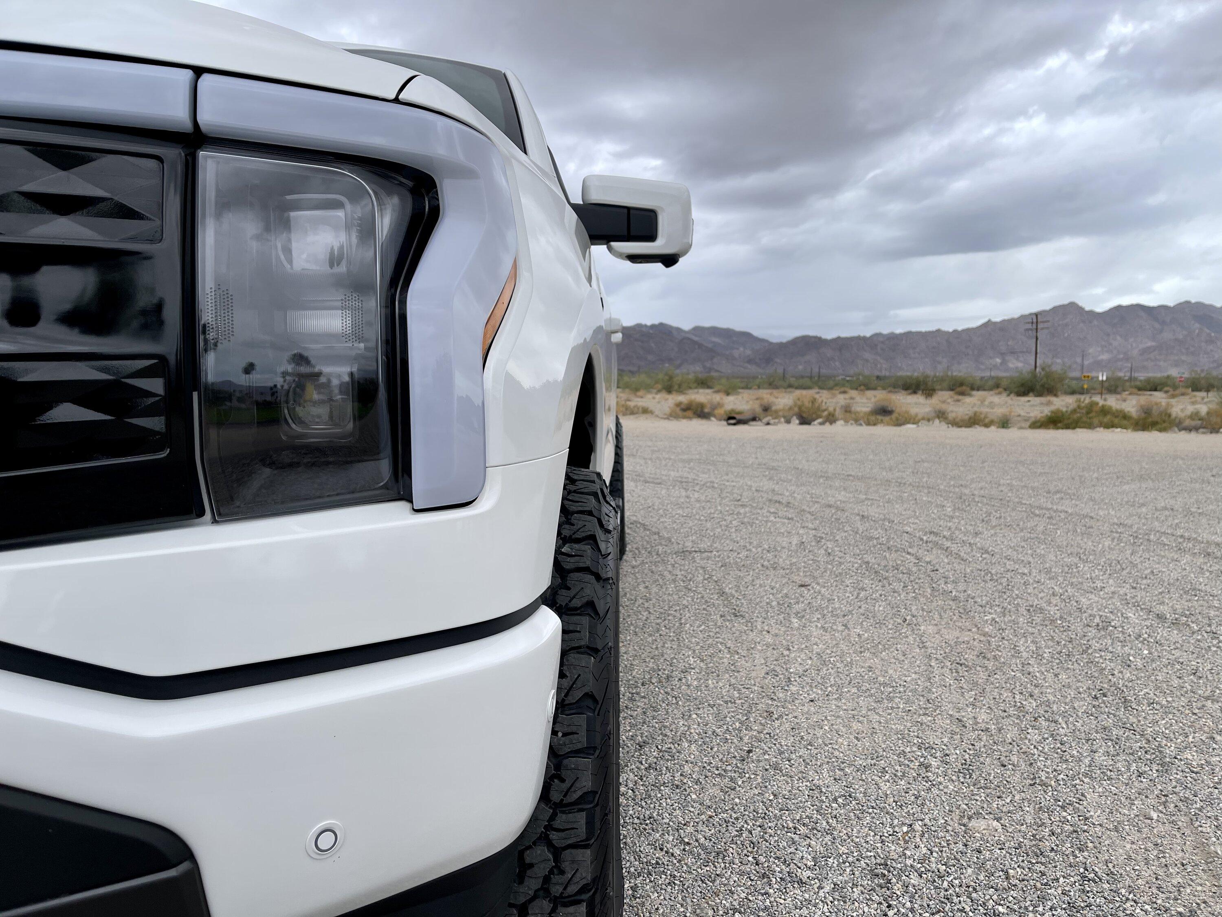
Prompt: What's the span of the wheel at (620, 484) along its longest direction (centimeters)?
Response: About 65.4 centimeters.

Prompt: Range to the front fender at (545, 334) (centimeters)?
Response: About 153.7 centimeters.

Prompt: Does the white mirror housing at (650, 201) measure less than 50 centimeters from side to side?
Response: Yes.

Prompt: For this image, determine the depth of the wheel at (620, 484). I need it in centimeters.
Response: About 431.8 centimeters.

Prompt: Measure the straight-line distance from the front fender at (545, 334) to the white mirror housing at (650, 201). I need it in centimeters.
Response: About 85.7 centimeters.

